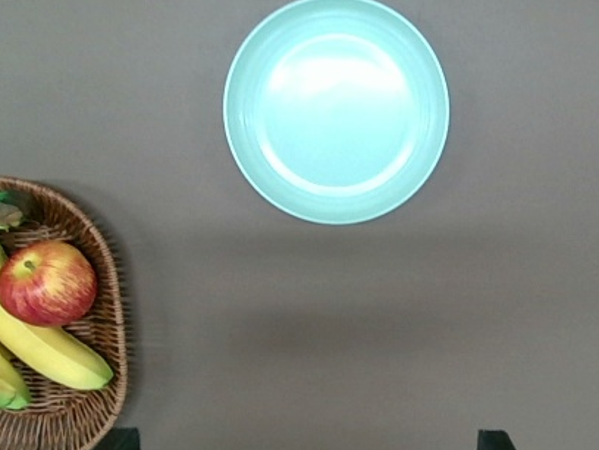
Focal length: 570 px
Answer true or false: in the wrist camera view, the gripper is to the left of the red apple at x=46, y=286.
false
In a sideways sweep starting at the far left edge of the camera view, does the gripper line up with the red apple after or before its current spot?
before
